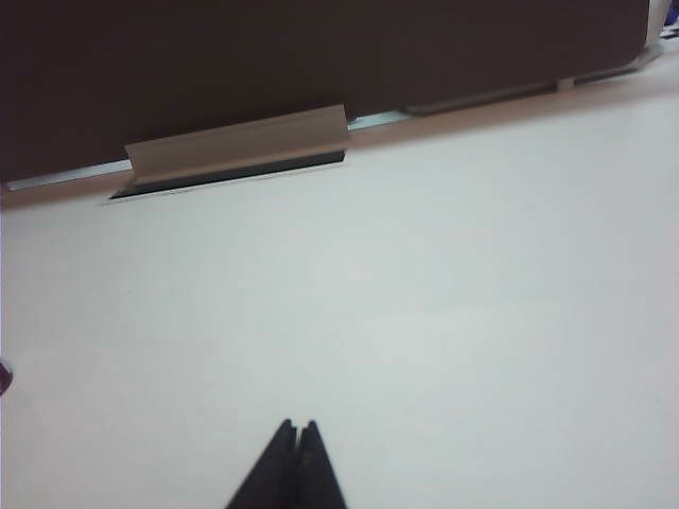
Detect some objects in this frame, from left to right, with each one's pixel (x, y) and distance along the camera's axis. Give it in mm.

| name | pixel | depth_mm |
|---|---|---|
| dark red object | [5, 372] | 394 |
| dark brown panel | [85, 81] | 751 |

